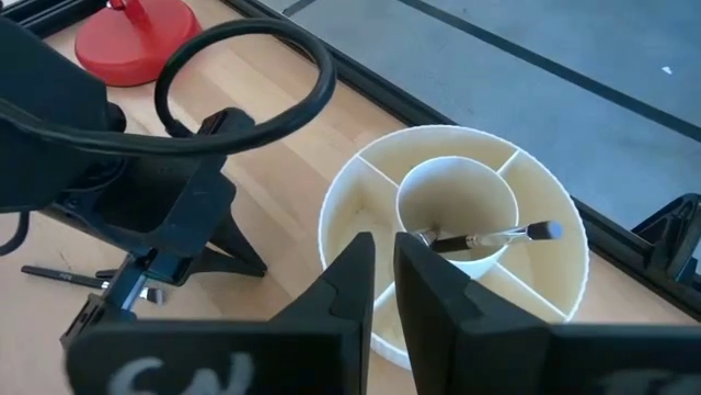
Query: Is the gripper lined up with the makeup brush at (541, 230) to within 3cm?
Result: No
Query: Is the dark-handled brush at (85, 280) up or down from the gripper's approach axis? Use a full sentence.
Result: In the gripper's own frame, the vertical direction toward the dark-handled brush at (85, 280) is down.
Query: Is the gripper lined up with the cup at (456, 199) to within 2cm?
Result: No
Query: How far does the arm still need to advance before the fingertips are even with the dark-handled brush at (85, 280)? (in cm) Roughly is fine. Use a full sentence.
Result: To be level with the dark-handled brush at (85, 280), the gripper must still advance 16cm.
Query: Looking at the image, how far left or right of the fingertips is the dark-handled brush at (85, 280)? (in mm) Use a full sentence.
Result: The TCP must translate sideways to align with the dark-handled brush at (85, 280), by 234mm to the left.
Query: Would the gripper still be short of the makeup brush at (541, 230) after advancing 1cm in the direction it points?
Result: Yes
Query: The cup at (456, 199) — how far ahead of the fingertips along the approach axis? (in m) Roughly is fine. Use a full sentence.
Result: The fingertips would come level with the cup at (456, 199) after a forward move of 0.09m.
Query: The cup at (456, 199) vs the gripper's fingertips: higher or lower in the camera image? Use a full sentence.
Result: The cup at (456, 199) is higher in the camera image.
